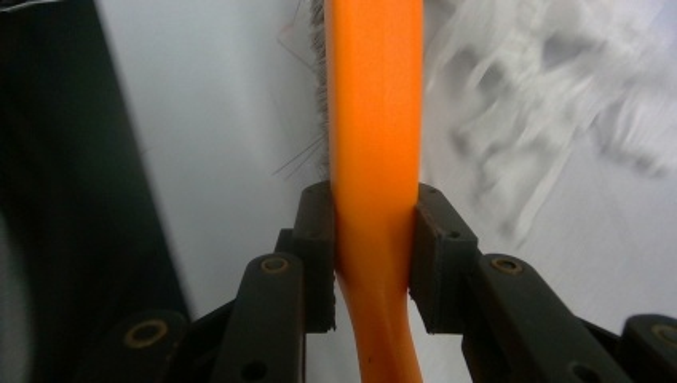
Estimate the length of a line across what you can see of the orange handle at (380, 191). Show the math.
Actual span ≈ 2.1 cm
Edges: (334, 191), (415, 191)
Span in the image = 415 - 334 = 81 px
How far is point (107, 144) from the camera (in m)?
0.169
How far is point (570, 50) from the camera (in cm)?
17.1
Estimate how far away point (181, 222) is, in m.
0.164
